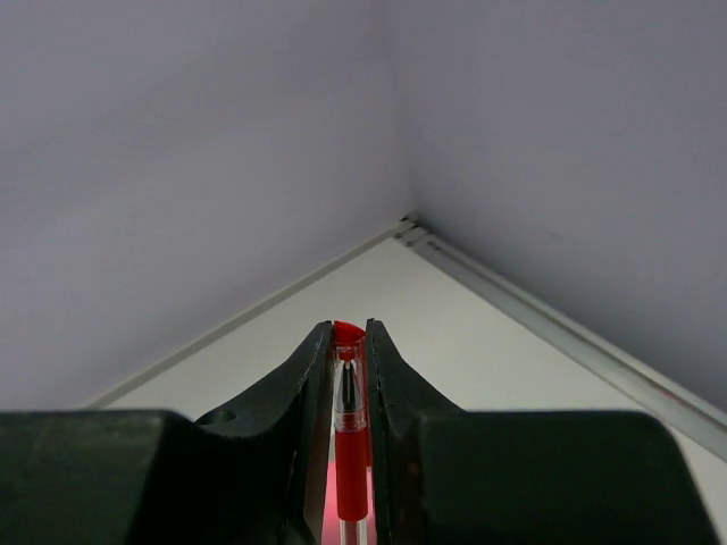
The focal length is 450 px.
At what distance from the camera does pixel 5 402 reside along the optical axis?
49.8 centimetres

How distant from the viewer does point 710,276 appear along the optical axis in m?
0.343

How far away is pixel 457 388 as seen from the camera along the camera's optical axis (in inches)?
17.06

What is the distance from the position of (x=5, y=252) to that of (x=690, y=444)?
2.081 ft

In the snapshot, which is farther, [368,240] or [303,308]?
[368,240]

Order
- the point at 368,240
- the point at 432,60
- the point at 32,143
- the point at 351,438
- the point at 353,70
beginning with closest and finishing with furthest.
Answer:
the point at 351,438, the point at 32,143, the point at 432,60, the point at 353,70, the point at 368,240

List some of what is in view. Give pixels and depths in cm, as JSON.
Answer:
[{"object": "thin red pen", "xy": [350, 422], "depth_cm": 14.3}]

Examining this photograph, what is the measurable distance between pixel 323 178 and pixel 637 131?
1.203 ft

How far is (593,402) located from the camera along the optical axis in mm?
391

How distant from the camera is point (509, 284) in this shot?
1.796ft

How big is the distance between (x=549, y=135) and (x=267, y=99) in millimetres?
305

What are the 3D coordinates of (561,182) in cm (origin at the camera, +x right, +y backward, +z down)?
(18.4, -42.0, -8.8)

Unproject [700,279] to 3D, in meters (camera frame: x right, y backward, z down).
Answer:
(0.265, -0.352, 0.003)

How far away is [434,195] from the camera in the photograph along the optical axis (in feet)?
2.075

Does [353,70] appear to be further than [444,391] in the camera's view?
Yes

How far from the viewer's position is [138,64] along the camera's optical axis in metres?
0.428

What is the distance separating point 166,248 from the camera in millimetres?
520

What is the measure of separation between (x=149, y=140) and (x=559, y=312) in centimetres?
47.6
